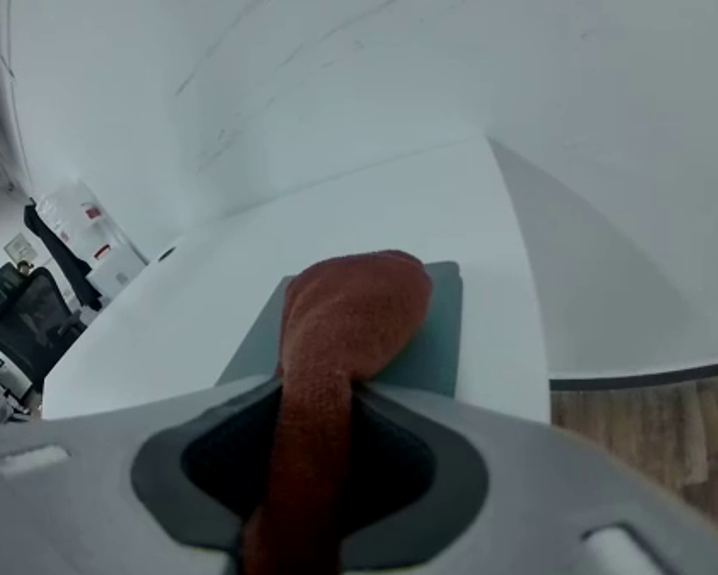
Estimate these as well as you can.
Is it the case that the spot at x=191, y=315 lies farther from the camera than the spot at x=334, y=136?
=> nope
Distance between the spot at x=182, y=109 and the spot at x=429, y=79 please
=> ~0.503 m
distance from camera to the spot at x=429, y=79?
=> ~0.278 m
